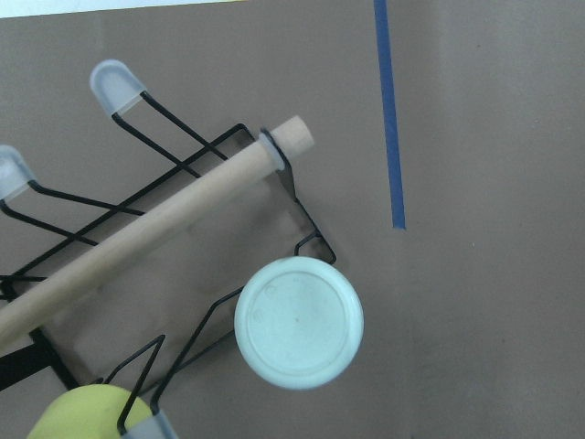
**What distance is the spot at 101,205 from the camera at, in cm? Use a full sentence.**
In this image, the depth of the spot at 101,205 is roughly 33.8 cm.

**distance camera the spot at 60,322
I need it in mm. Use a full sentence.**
The camera is separated from the spot at 60,322 by 336 mm.

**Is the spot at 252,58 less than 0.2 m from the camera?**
No

